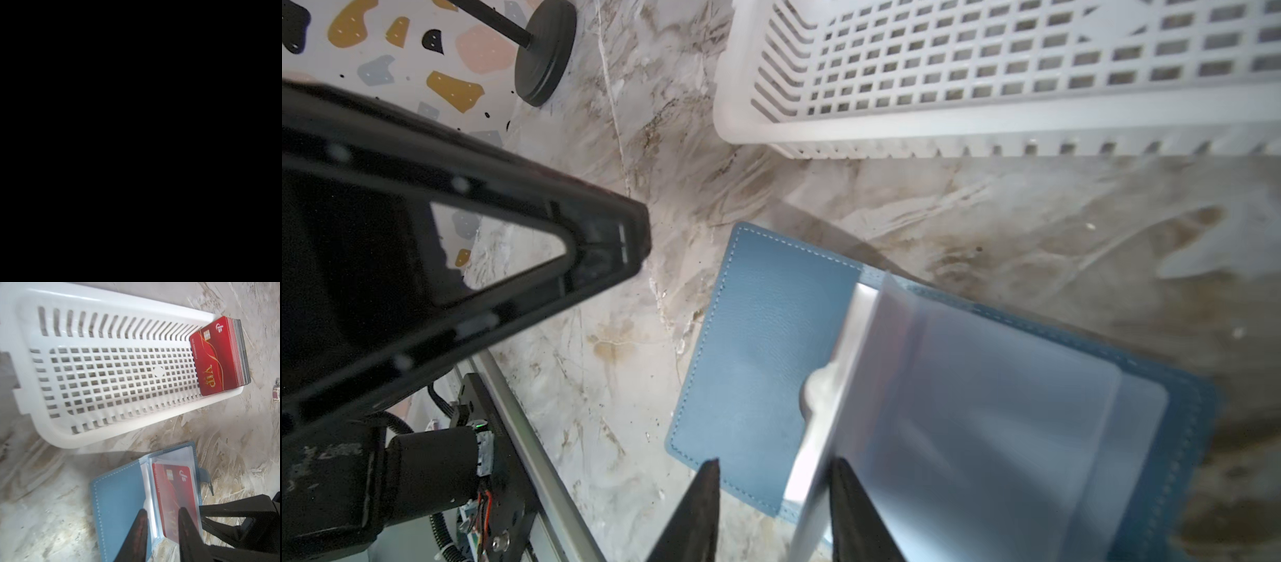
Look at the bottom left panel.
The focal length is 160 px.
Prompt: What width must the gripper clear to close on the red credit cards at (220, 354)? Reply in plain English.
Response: About 7.2 cm across.

